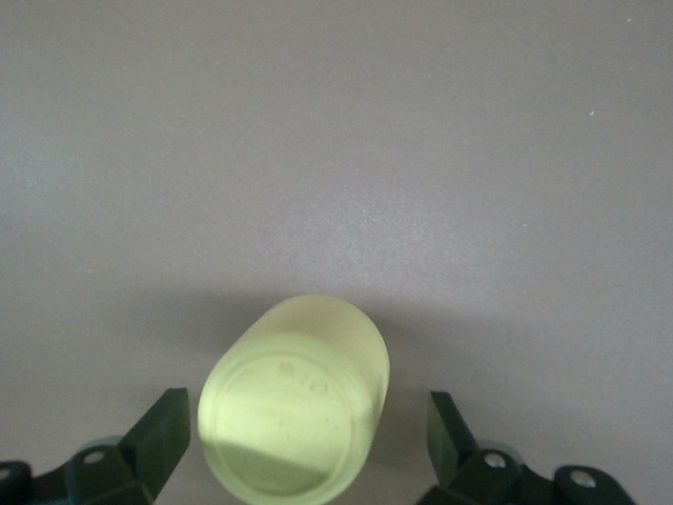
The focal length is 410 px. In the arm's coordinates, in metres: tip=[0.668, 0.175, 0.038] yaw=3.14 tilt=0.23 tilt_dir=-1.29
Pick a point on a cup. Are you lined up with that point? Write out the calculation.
Cup: pixel (290, 404)
Going straight down, the gripper lands at: (312, 402)
Gap right in the picture ≈ -0.001 m
Gap up in the picture ≈ 0.010 m
Picture right, in the arm's axes = (cos(yaw), sin(yaw)) = (cos(3.14), sin(3.14)) = (-1.000, 0.002)
Picture up, in the arm's axes = (-sin(yaw), cos(yaw)) = (-0.002, -1.000)
Move = gap right * picture right + gap up * picture up = -0.001 * (-1.000, 0.002) + 0.010 * (-0.002, -1.000) = (0.001, -0.010) m
New position = tip + move = (0.668, 0.175) + (0.001, -0.010) = (0.669, 0.165) m
Length of the move = sqrt(0.001^2 + (-0.010)^2) = 0.010 m
Lined up (within 0.02 m)? 0.010 < 0.02, so yes
